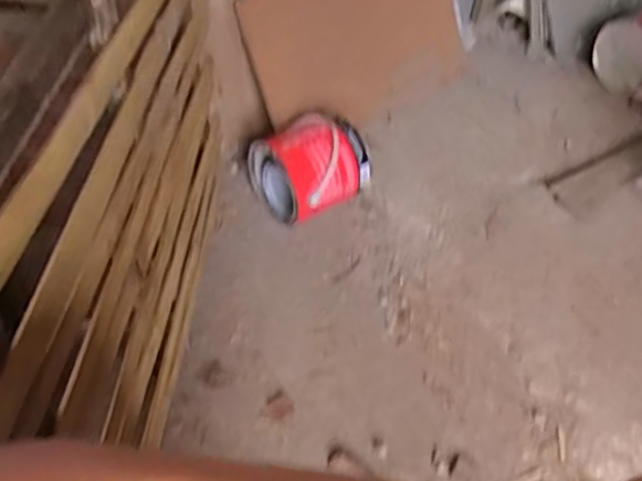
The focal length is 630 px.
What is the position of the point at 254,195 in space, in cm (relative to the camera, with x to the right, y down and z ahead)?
(-12.2, -8.2, 115.4)

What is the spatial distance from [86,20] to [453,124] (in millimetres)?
882

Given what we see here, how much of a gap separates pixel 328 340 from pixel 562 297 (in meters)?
0.372

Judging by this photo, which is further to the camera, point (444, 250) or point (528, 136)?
point (528, 136)

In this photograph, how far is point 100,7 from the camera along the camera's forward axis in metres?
0.527

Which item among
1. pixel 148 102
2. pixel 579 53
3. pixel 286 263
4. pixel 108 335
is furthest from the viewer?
pixel 579 53

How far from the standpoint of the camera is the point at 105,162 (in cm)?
52.5

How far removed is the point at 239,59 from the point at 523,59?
0.704 metres

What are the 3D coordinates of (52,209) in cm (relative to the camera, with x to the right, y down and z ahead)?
(-18.3, -2.1, 42.9)

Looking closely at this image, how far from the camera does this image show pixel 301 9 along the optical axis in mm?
1201

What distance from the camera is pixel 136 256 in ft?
2.038

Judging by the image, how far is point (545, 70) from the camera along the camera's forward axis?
1442mm

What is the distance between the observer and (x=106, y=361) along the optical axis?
0.531 meters

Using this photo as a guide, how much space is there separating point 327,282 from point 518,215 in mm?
361

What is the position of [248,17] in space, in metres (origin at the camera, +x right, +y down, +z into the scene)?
(-0.131, -0.402, 1.130)

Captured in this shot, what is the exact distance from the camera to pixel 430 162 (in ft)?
3.872

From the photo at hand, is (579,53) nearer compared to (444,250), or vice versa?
(444,250)

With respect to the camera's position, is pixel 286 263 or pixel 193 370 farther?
pixel 286 263

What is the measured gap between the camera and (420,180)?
1.145m

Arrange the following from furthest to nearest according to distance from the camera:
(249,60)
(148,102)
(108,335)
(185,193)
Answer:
(249,60) > (185,193) > (148,102) > (108,335)

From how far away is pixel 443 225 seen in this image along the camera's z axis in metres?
1.080

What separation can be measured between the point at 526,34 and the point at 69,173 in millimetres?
1326

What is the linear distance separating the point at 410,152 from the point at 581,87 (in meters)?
0.490
